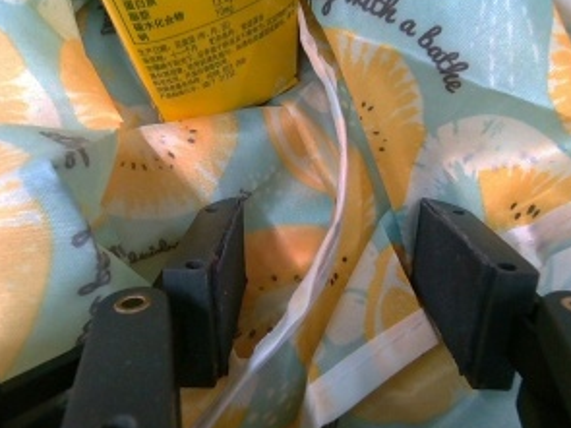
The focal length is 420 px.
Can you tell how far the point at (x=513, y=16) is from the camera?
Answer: 9.5 cm.
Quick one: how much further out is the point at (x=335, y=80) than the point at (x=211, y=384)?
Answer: 3.9 cm.
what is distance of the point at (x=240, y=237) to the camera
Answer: 9.3 cm.
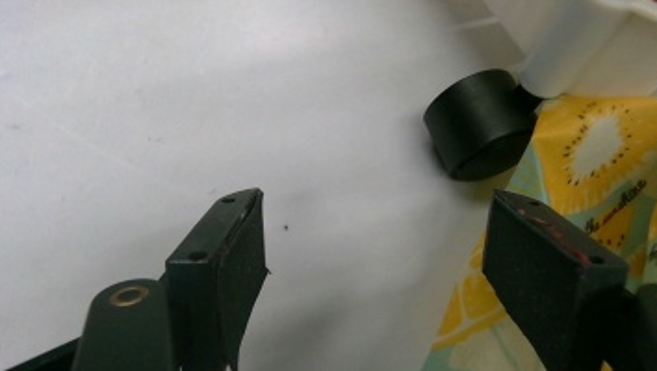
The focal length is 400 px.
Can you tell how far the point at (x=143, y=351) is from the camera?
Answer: 5.5 cm.
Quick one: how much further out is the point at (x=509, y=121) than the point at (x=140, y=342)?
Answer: 13.5 cm.
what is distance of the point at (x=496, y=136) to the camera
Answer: 19.1 cm.
